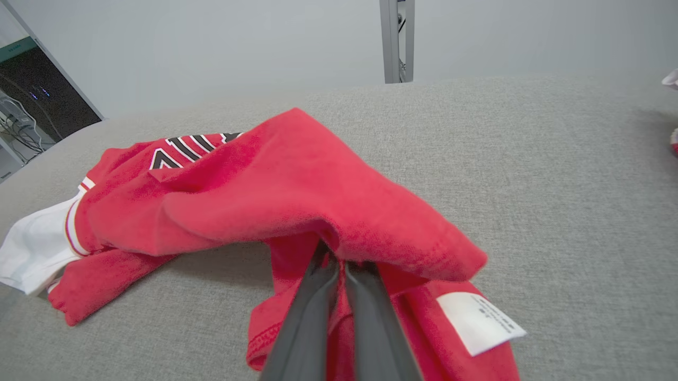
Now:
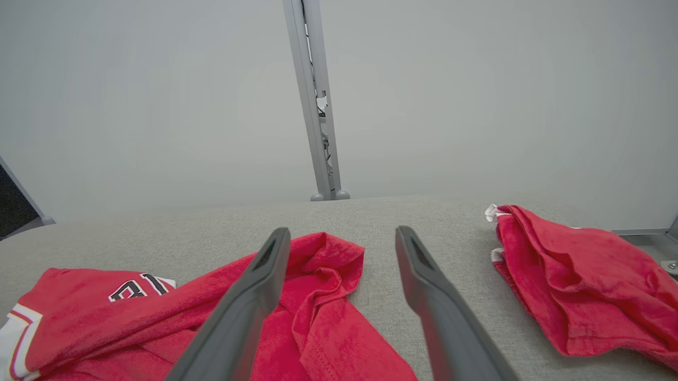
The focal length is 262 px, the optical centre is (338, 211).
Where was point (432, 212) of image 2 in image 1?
[567, 90]
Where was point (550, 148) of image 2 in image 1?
out of view
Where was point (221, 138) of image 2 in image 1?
[274, 15]
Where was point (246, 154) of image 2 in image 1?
[302, 36]
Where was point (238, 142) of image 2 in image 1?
[293, 19]
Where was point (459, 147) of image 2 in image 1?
[577, 23]
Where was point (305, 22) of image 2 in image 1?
out of view
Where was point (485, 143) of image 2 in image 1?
[614, 18]
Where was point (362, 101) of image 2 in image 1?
out of view
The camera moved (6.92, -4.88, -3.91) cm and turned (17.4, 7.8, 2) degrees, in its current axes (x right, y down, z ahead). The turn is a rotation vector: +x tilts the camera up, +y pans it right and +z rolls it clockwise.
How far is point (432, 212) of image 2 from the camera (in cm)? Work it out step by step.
Match in image 1: (567, 90)
Lens distortion: too large to triangulate
Depth by eye ≈ 36.6 cm
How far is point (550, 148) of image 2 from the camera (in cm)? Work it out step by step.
Match in image 1: out of view, so can't triangulate
Depth by eye ≈ 62.1 cm
